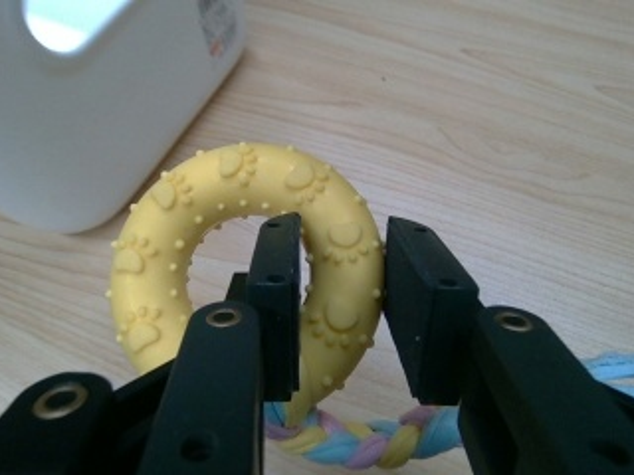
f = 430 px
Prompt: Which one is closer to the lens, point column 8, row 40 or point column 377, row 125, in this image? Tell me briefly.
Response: Point column 8, row 40.

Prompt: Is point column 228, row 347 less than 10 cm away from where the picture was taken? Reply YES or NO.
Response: YES.

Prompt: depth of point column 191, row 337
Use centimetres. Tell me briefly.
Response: Roughly 6.6 cm from the viewpoint.

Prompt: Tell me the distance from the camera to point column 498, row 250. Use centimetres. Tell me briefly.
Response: Depth: 19.8 cm.

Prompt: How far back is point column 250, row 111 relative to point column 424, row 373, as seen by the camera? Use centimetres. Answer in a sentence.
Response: It's 16.3 cm deeper.

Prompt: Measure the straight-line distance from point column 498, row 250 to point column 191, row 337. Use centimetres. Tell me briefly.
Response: Straight line: 16.7 cm.

